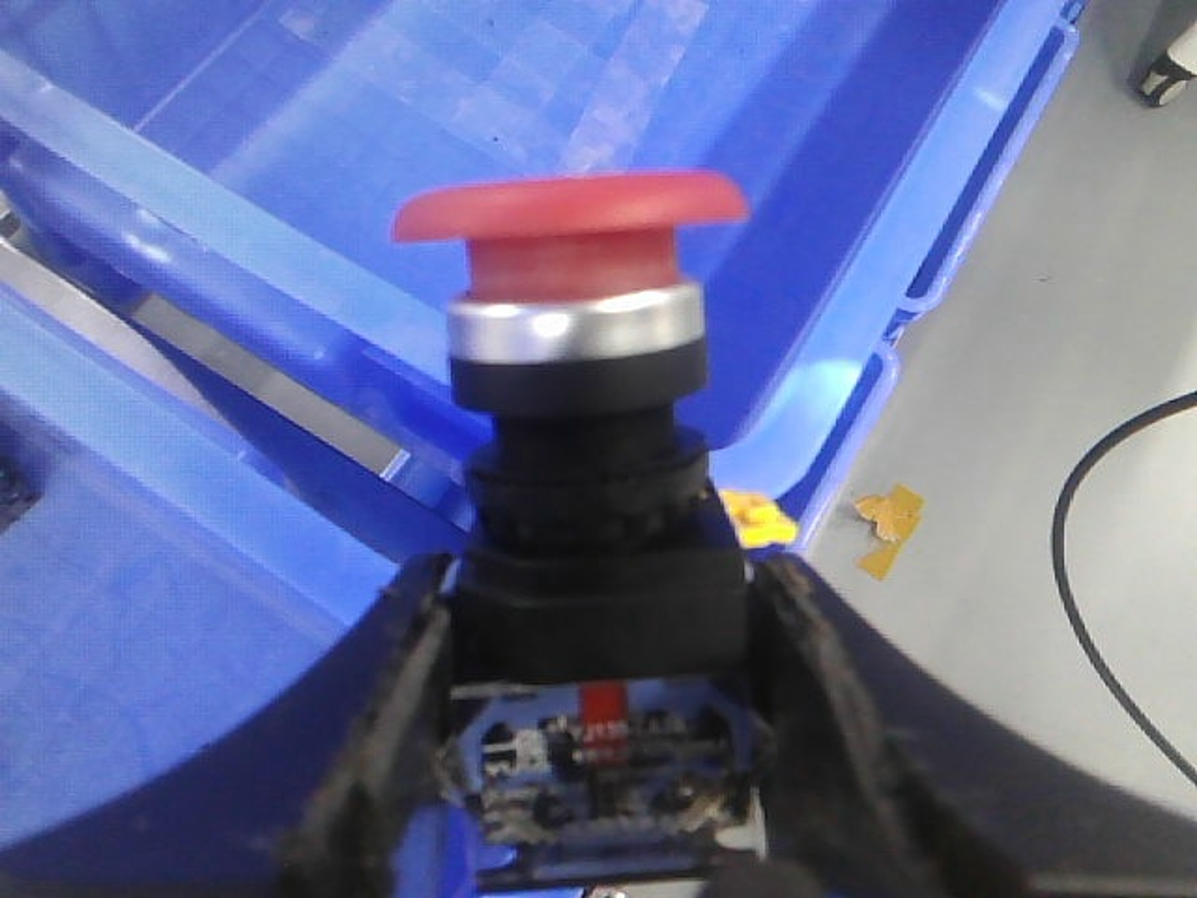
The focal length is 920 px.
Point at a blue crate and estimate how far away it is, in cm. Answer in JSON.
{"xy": [618, 113], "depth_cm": 43.8}
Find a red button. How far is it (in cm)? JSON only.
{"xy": [571, 210], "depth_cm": 9.6}
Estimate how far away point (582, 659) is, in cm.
10.1
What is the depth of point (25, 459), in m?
0.338
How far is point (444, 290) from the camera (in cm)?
38.4
